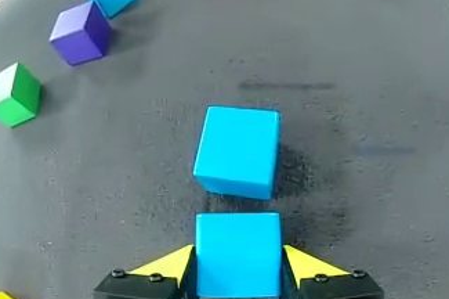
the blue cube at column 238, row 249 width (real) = 29 mm
